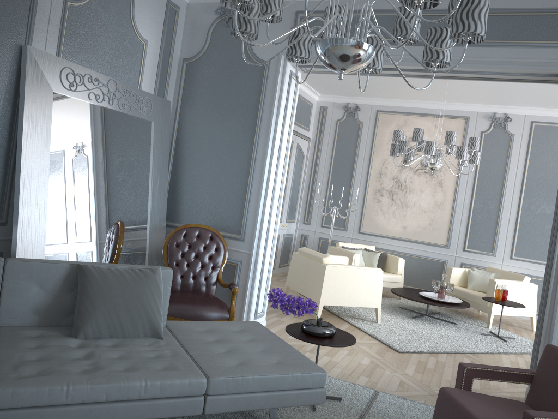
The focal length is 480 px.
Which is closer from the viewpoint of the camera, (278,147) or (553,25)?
(553,25)

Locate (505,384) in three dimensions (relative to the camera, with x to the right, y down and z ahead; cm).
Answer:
(169, 136, 360)

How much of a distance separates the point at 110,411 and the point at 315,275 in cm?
312

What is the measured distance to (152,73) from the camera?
386 centimetres

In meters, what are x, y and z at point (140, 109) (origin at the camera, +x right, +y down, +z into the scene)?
(-1.05, -0.69, 3.69)

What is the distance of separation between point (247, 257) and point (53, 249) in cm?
143

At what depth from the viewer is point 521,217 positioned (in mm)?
6371

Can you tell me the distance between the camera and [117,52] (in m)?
3.47

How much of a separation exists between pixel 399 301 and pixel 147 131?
398 centimetres

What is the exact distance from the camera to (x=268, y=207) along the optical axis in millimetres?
3827

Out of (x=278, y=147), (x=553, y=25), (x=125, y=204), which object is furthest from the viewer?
(x=278, y=147)

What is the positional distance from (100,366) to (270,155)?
2.23 meters

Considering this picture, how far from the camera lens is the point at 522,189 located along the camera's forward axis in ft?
20.9

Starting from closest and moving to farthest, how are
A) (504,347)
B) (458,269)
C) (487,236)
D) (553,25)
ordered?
(553,25) → (504,347) → (458,269) → (487,236)

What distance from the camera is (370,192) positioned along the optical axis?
23.4ft

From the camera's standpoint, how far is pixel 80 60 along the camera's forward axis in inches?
125

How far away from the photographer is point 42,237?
114 inches

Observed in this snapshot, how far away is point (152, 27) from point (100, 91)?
81cm

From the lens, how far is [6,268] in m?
2.23

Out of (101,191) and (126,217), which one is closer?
(101,191)

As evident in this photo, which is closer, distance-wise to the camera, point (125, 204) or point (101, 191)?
point (101, 191)

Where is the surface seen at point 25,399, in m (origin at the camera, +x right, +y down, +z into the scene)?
(-0.88, 0.69, 1.68)

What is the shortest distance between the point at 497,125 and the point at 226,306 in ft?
15.9
